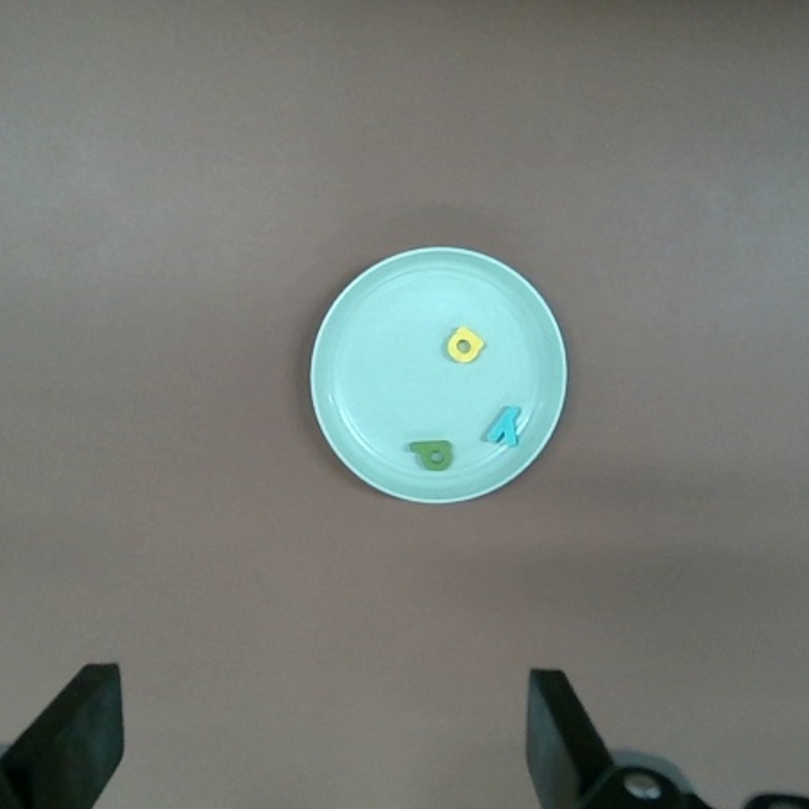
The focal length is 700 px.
Operator: Is the blue plate at (405, 385)'s width under 20 inches?
Robot: yes
Operator: what is distance of the blue plate at (405, 385) to the camera
Robot: 22.0 inches
